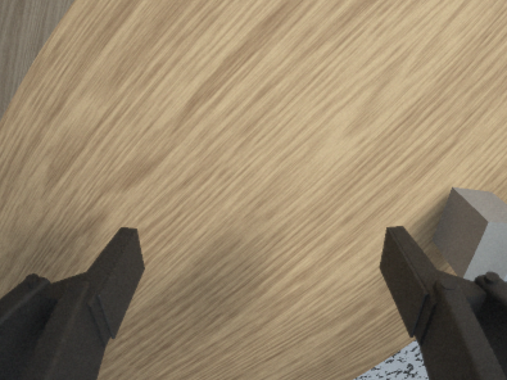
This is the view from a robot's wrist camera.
Input: How far apart are the fingertips and the block (mm)? Leave out the unit.
Output: 118
Input: how far sideways is the spot at (161, 98) from the tool tip
I need it in mm.
Output: 51 left
Input: Ignoring left-right and up-down, how far ahead of the fingers along the gripper's pointing direction is the spot at (161, 98) (mm)? Leave out the unit.
Output: 72
